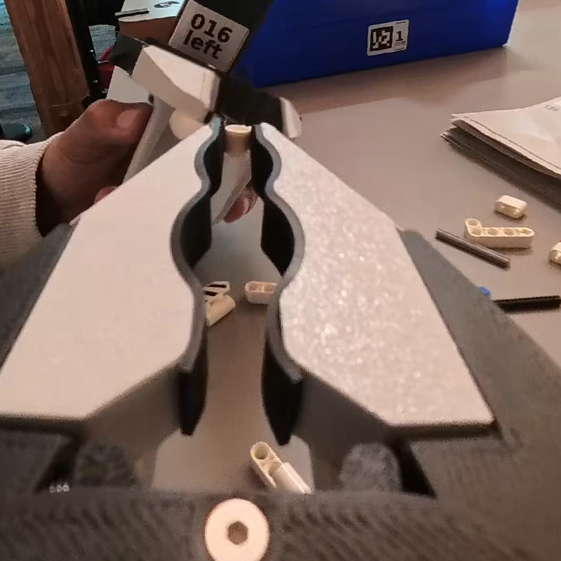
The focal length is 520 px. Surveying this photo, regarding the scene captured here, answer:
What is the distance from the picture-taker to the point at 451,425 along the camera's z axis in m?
0.070

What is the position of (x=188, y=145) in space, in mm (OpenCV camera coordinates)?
(-21, -32, 114)

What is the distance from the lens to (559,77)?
1.450 feet

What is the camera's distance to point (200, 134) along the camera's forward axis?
0.118 m

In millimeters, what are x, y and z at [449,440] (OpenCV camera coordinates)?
(20, 17, 69)

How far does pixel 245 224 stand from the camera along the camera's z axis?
31.5 centimetres

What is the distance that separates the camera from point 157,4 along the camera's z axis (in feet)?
2.159

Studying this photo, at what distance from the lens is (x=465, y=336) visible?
0.080 metres

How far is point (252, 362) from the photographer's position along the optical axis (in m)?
0.241

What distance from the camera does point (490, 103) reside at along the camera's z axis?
41.7 centimetres

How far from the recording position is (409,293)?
0.085m
